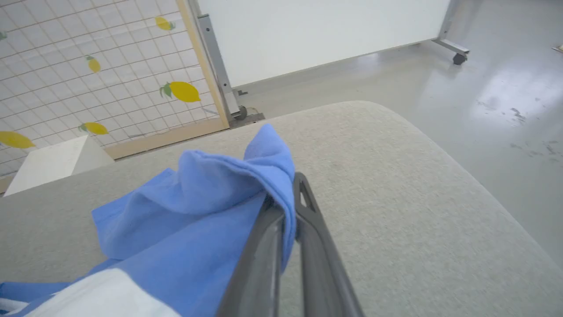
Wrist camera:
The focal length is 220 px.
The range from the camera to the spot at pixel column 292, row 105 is 101 centimeters.
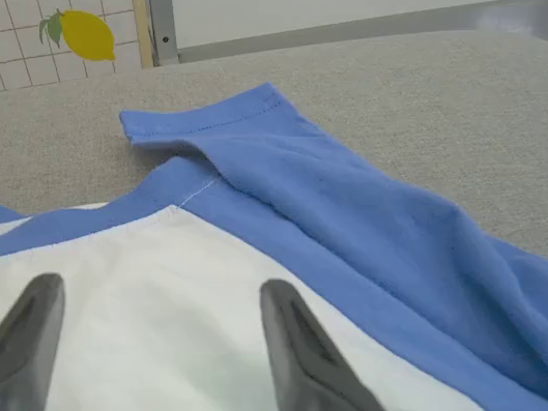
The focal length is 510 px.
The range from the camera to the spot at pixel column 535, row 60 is 41 centimeters.
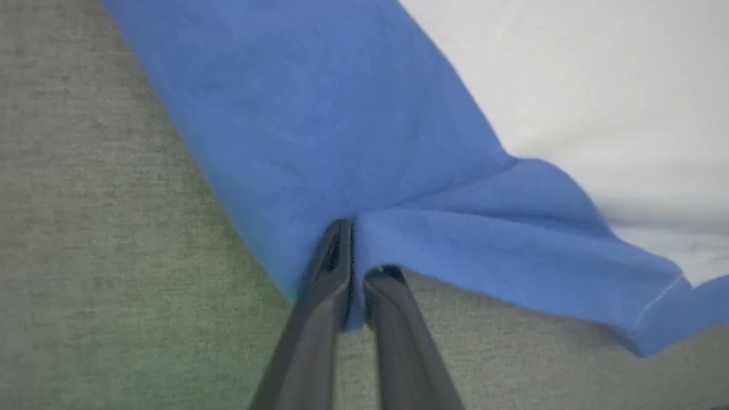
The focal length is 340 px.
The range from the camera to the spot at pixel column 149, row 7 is 9 centimeters.
